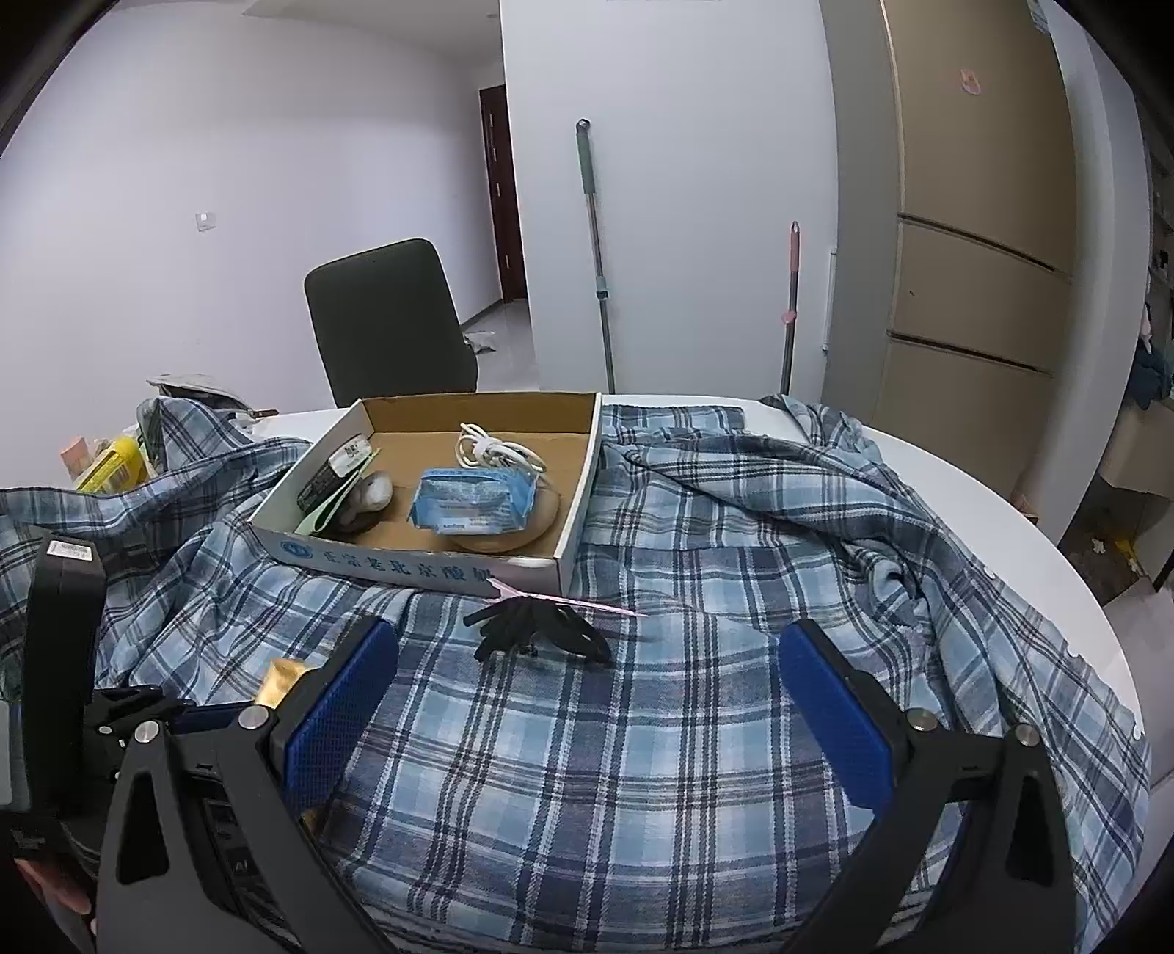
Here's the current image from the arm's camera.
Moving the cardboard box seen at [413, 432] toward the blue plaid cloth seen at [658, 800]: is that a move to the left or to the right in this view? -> right
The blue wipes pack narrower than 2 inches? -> yes
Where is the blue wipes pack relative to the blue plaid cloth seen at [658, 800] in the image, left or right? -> left
